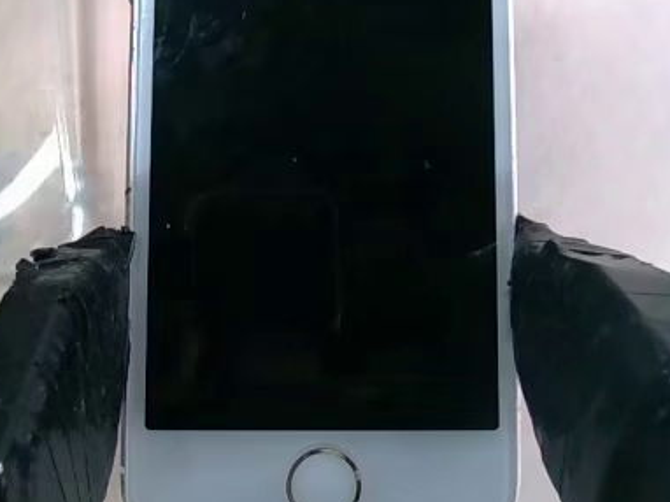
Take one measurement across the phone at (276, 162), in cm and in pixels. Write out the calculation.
Real size ≈ 5.3 cm
Edges: (130, 162), (514, 162)
Size in the image = 514 - 130 = 384 px
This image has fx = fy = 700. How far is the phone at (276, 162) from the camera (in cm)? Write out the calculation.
Distance from the camera = focal length × real size / size in the image = 700 × 5.3 / 384 = 9.7 cm
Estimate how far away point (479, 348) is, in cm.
9.2
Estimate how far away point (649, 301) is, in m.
0.068
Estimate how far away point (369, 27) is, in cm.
9.8
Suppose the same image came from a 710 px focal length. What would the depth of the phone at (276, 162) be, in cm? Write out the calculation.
Distance from the camera = focal length × real size / size in the image = 710 × 5.3 / 384 = 9.8 cm
